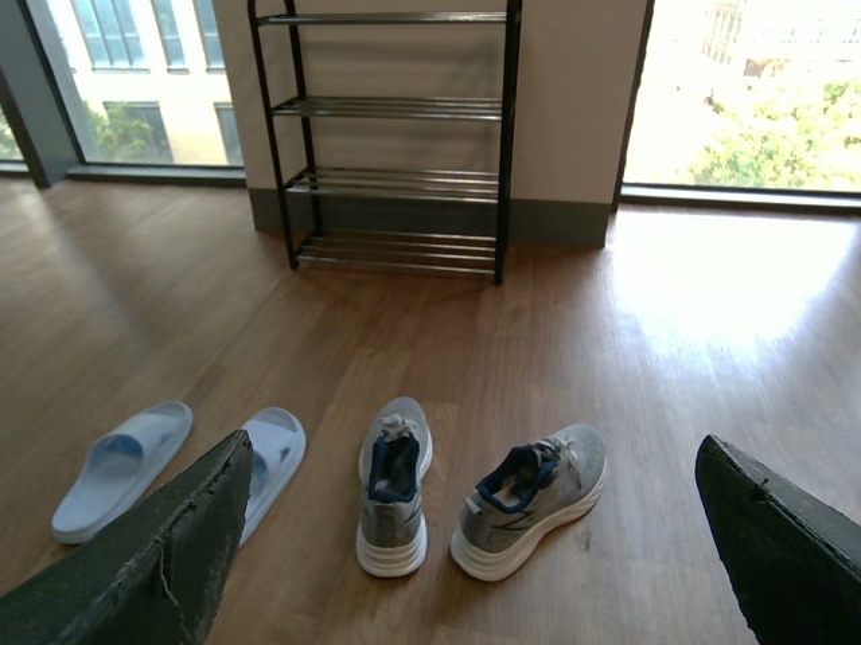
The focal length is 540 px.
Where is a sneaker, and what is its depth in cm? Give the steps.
Pixel: (548, 483)
Edge pixels: (501, 465), (552, 528)
Size in the image = √((552 − 501)² + (528 − 465)²) = 81 px
True size ≈ 9.7 cm
Distance from the camera = focal length × true size / size in the image = 540 × 9.7 / 81 = 64.7 cm
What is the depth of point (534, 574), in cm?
63.0
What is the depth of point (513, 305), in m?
1.124
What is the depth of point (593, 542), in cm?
66.2
